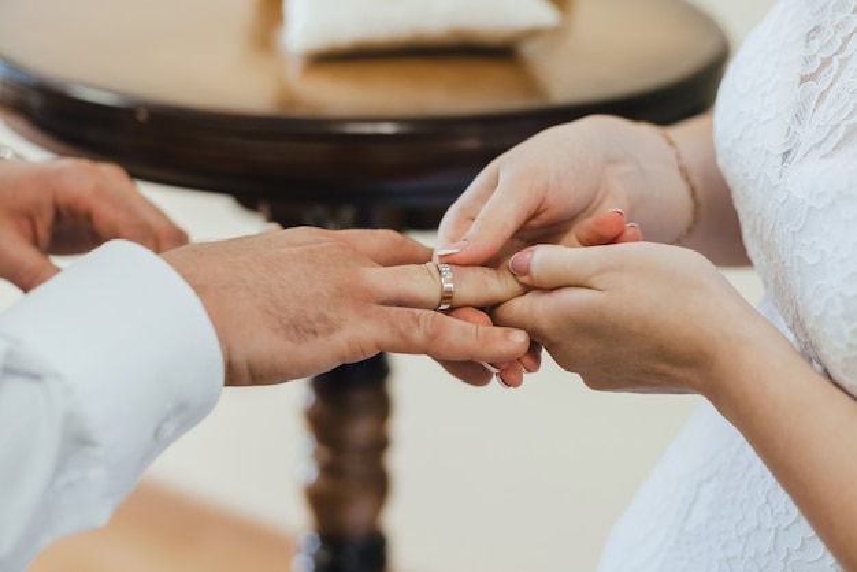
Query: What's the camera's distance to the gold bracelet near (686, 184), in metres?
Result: 0.817 metres
